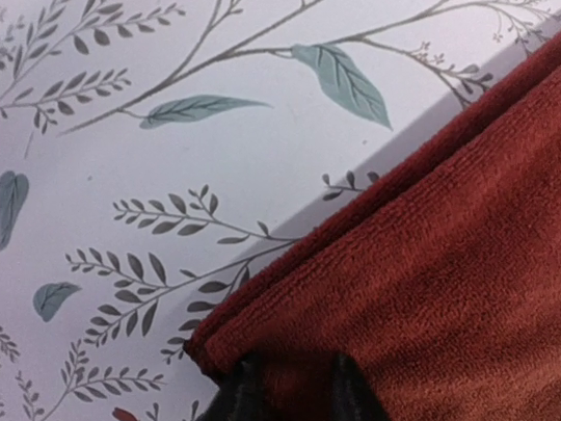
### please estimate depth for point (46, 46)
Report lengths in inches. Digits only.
4.3

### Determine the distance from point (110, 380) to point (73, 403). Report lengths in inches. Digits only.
0.9

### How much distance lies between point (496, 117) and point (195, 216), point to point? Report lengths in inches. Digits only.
3.9

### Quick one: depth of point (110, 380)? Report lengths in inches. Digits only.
4.0

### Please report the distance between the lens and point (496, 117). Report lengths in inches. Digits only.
3.7

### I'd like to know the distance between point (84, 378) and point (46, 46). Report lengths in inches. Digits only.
5.0

